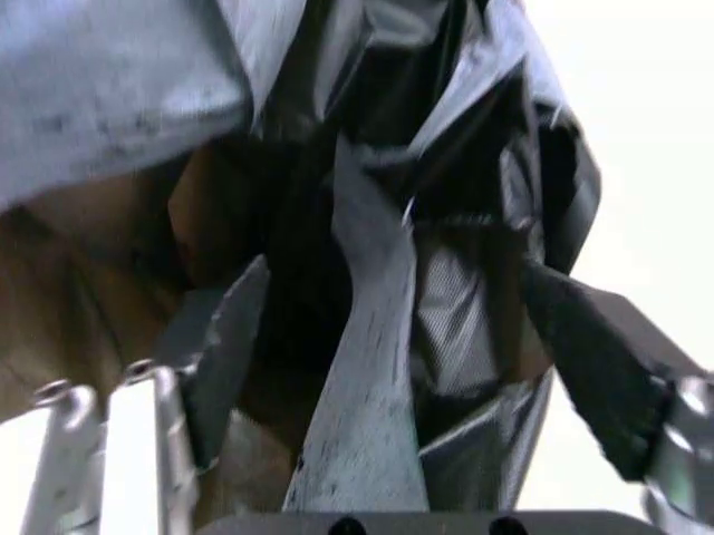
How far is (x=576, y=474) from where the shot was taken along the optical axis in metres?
0.293

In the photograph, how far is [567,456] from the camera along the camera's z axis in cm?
29.3
